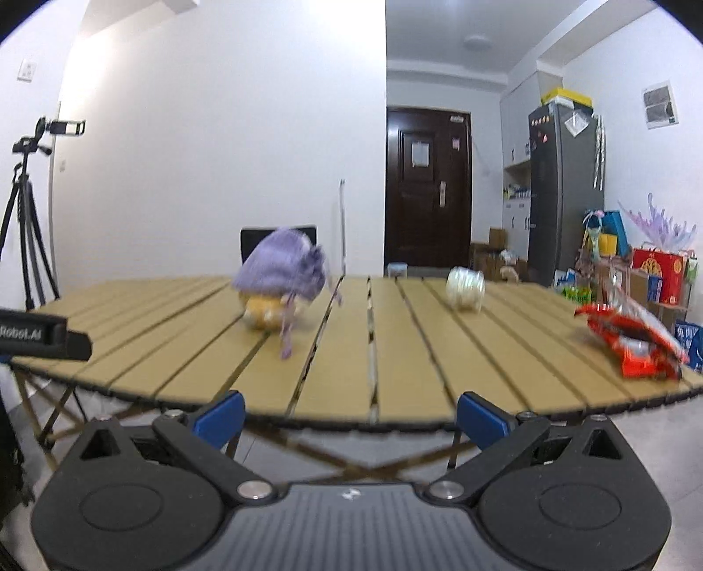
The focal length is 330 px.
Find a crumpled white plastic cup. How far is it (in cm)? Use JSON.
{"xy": [465, 289], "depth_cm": 45.3}
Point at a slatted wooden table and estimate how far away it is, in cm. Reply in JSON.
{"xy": [418, 342], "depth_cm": 34.8}
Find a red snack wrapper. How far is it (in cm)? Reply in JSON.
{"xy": [633, 340], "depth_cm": 25.5}
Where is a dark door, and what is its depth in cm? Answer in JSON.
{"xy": [429, 189], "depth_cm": 386.0}
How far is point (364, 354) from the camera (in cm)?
31.8
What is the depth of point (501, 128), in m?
3.48
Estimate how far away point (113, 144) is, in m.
1.68
